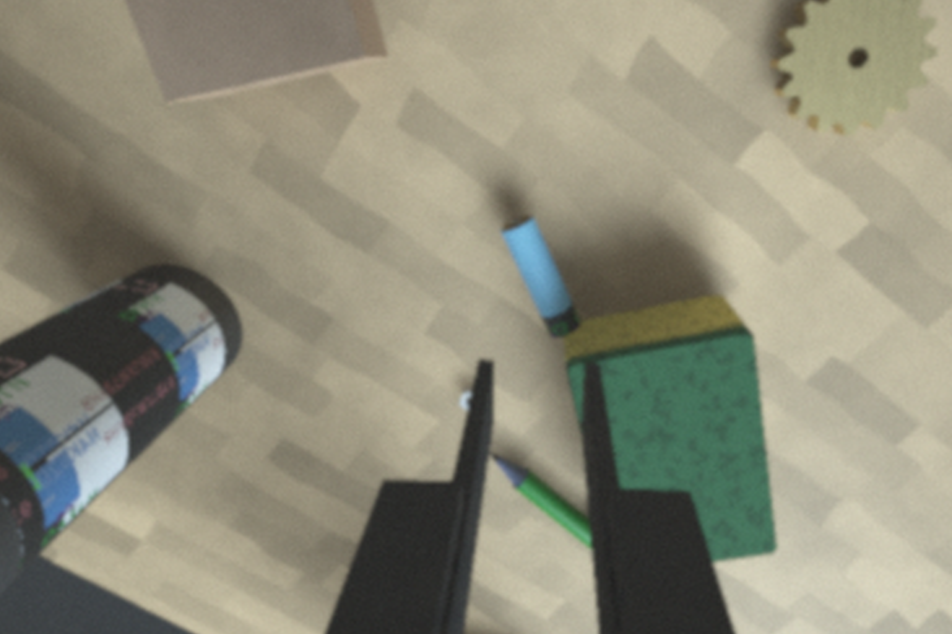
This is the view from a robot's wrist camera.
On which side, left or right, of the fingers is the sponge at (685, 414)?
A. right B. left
A.
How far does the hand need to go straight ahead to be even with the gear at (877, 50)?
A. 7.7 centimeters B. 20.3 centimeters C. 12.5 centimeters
A.
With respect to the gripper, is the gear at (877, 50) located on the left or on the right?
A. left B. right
B.
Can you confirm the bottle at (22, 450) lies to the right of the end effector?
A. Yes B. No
B.
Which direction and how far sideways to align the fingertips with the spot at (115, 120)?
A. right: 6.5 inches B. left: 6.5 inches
B.
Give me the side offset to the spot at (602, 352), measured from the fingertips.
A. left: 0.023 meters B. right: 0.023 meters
B.
